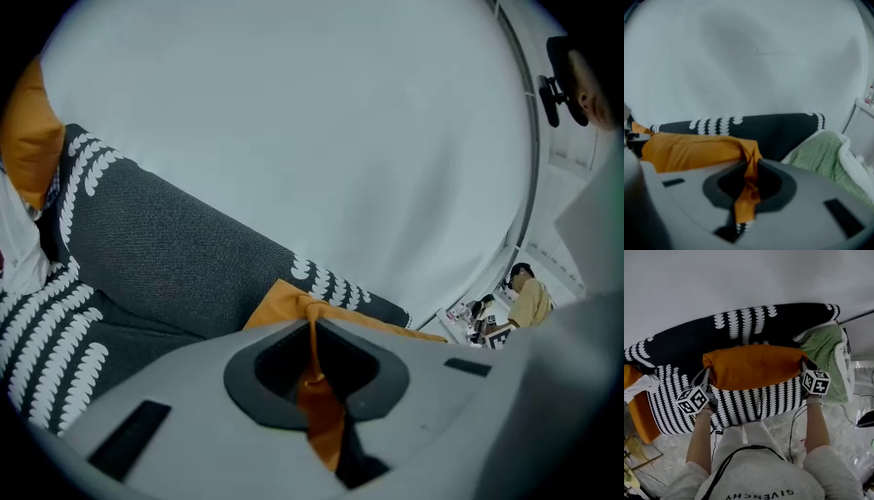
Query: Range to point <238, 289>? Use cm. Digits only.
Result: 25.3
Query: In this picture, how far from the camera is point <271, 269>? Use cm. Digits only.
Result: 28.7
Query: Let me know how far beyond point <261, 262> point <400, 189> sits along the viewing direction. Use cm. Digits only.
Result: 6.4
